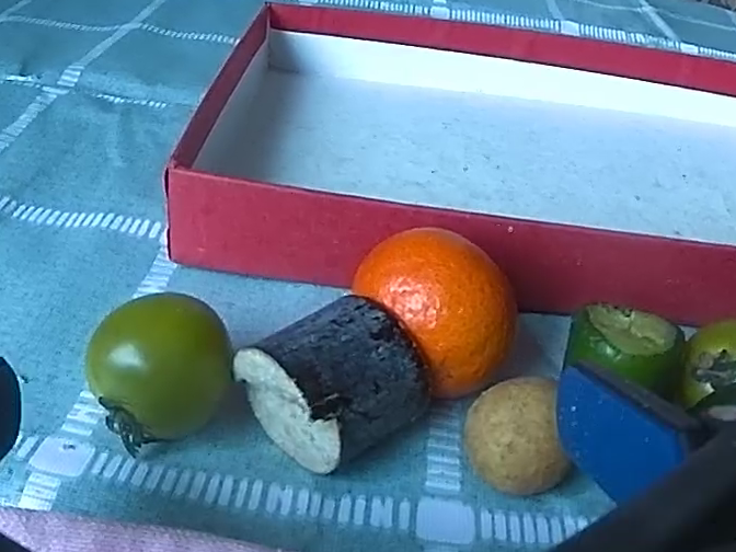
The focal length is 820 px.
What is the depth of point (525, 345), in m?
0.228
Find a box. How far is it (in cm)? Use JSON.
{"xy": [675, 186], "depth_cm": 32.7}
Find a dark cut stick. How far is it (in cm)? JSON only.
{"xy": [341, 379], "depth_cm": 17.3}
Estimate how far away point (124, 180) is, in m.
0.306
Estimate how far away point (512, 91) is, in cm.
39.7
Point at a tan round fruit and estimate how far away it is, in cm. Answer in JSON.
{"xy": [510, 423], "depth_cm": 17.3}
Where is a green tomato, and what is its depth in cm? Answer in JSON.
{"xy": [158, 364], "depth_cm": 17.7}
